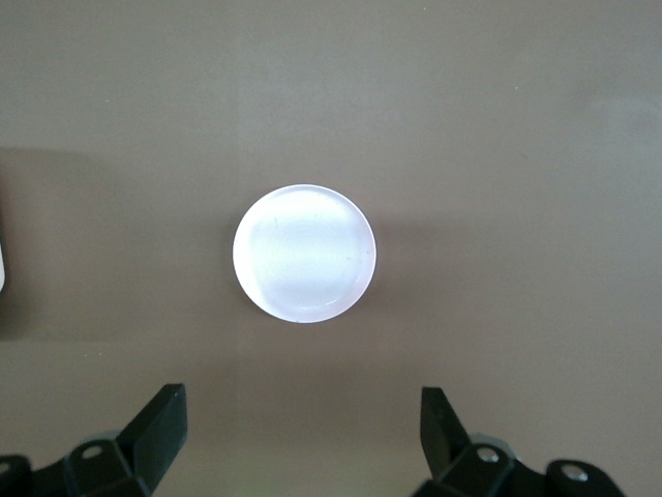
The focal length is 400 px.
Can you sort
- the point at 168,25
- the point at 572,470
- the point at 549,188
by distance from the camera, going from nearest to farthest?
the point at 572,470
the point at 168,25
the point at 549,188

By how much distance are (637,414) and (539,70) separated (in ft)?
1.758

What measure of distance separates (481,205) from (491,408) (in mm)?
310

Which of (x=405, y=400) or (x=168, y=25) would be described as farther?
(x=405, y=400)

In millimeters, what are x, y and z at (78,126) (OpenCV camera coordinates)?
(-317, -153, 492)

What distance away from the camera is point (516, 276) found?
55.7 cm

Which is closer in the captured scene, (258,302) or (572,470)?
(572,470)

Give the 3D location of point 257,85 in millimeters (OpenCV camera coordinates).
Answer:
(-94, -202, 489)

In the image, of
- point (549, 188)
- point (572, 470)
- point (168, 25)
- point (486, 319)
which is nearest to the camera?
point (572, 470)

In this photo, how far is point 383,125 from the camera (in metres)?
0.505

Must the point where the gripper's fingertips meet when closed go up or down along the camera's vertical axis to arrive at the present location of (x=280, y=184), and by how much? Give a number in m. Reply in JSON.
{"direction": "up", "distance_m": 0.144}

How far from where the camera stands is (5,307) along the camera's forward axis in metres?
0.540

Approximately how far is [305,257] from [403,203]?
0.486 ft

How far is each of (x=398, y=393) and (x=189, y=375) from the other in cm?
30.5

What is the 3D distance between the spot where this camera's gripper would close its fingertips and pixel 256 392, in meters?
0.455

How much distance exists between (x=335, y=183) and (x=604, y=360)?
479 millimetres

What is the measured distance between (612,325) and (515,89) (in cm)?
36.8

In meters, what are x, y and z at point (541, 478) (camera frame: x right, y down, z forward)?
(0.054, 0.059, 0.102)

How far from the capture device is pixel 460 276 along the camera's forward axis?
1.817 ft

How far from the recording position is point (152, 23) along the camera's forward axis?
0.469 meters

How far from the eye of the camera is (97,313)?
54.7cm

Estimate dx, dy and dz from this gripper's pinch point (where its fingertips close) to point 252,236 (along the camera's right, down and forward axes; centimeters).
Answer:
(-9.5, -7.8, 36.2)

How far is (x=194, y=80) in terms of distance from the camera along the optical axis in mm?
485

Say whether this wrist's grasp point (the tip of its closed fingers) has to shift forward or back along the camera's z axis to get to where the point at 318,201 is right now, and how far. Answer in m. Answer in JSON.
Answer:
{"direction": "forward", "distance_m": 0.355}

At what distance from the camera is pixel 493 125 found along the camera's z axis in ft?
1.671

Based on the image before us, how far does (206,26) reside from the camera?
472mm
